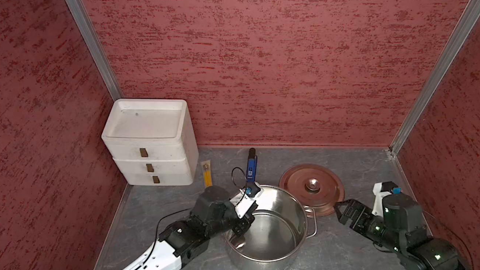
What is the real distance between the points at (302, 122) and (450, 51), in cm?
55.9
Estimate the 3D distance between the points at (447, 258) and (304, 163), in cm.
74.4
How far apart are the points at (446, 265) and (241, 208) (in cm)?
42.0
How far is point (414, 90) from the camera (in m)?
1.045
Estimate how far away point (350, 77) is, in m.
0.991
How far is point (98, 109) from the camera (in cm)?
94.7
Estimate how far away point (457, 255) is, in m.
0.476
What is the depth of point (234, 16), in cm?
82.6
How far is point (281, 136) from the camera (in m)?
1.230
